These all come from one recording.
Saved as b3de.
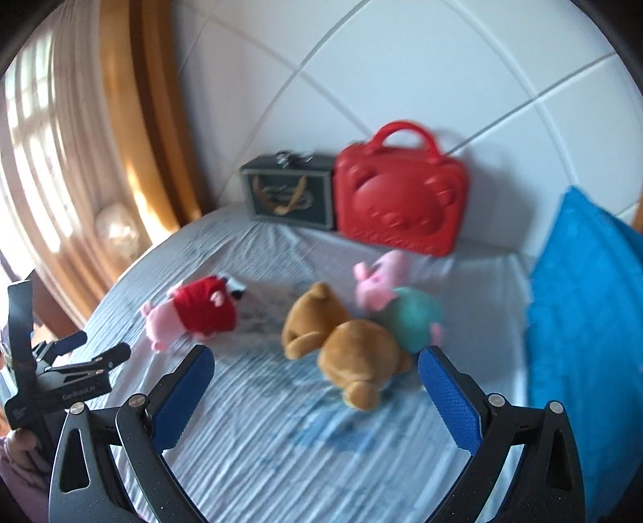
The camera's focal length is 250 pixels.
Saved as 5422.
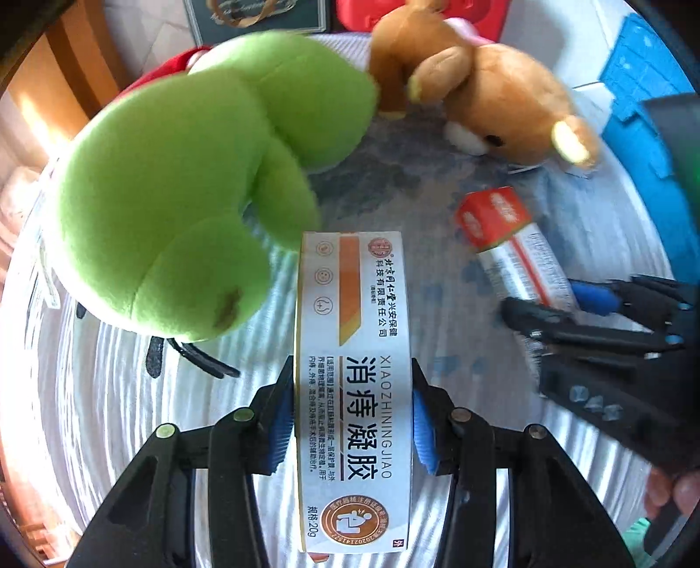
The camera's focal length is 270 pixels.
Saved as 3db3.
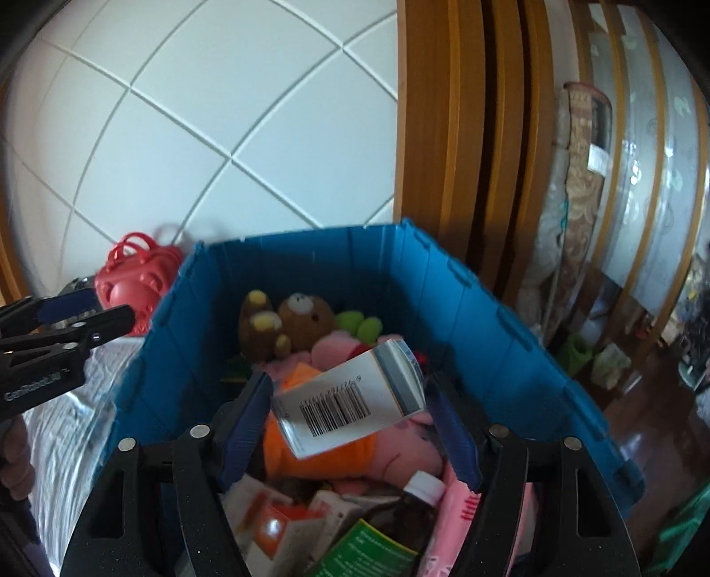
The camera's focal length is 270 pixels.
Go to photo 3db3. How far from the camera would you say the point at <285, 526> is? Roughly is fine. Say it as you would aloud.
thirteen centimetres
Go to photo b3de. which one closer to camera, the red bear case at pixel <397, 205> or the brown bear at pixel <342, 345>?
the brown bear
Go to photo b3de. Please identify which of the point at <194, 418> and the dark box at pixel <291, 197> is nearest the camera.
the point at <194, 418>
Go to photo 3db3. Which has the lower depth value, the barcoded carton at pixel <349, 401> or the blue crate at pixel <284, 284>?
the barcoded carton
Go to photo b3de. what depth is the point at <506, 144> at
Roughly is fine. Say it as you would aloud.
forty centimetres
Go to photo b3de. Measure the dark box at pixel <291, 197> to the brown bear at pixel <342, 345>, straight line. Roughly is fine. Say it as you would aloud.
forty-five centimetres
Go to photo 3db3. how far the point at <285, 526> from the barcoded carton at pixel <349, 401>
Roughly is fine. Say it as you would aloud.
eleven centimetres
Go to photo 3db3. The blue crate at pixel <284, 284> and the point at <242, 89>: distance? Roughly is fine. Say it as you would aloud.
fifty-two centimetres
